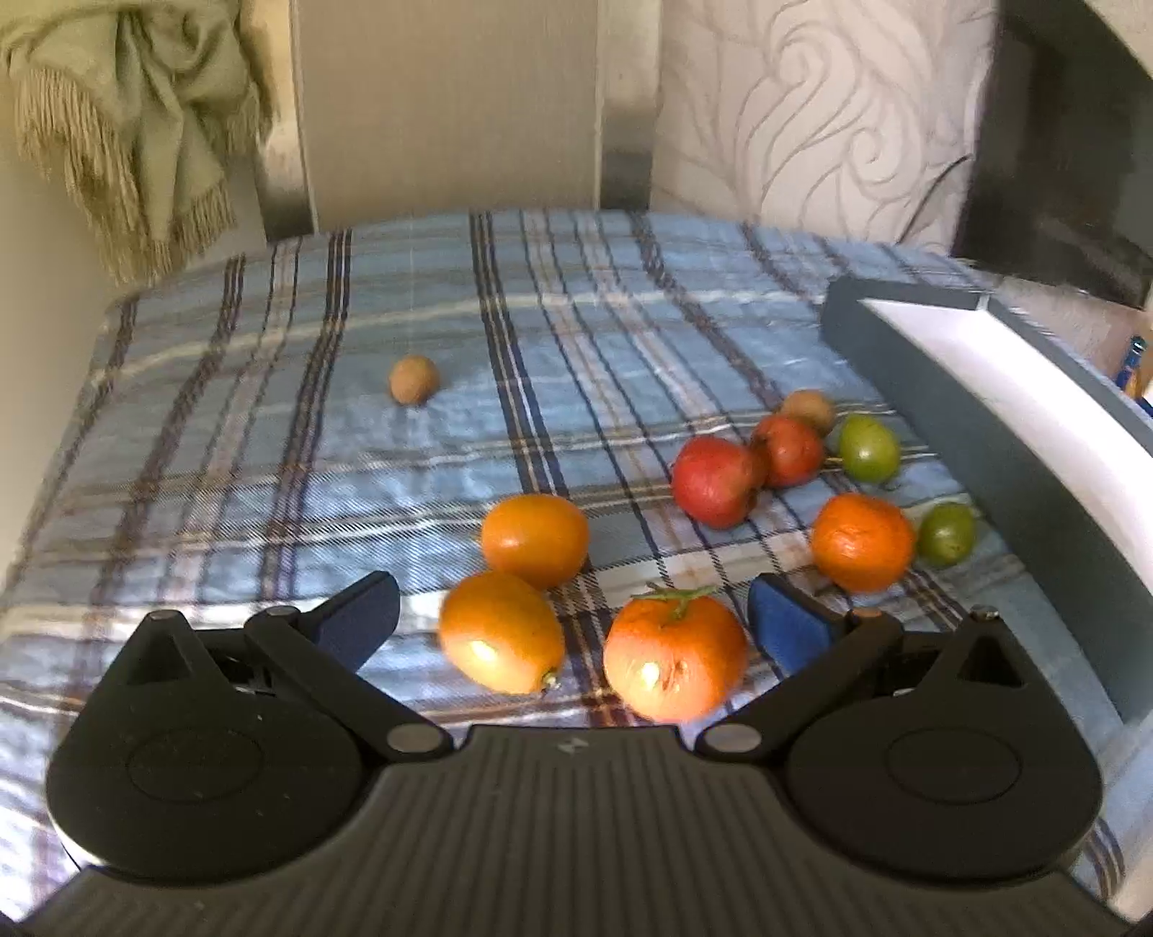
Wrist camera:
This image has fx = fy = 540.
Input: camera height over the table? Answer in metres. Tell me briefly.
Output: The camera is 0.148 metres above the table.
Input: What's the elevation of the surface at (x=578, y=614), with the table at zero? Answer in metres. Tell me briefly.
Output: Measured up from the table, the surface at (x=578, y=614) is at 0.000 metres.
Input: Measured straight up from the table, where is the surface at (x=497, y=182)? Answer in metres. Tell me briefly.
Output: The surface at (x=497, y=182) is 0.035 metres above the table.
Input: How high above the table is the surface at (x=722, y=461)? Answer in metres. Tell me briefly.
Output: Relative to the table, the height of the surface at (x=722, y=461) is 0.026 metres.
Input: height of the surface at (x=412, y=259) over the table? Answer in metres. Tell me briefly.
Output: Relative to the table, the height of the surface at (x=412, y=259) is 0.018 metres.
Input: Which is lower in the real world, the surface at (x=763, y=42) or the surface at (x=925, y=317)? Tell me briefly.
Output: The one that's lower is the surface at (x=925, y=317).
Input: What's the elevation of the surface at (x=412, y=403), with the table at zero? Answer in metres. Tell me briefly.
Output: The surface at (x=412, y=403) is 0.000 metres above the table.
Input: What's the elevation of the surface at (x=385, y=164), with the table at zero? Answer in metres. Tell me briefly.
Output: The surface at (x=385, y=164) is 0.065 metres above the table.
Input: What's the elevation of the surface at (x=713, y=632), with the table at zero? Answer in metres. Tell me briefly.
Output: The surface at (x=713, y=632) is 0.028 metres above the table.
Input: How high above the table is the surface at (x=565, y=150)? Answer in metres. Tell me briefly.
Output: Measured up from the table, the surface at (x=565, y=150) is at 0.065 metres.
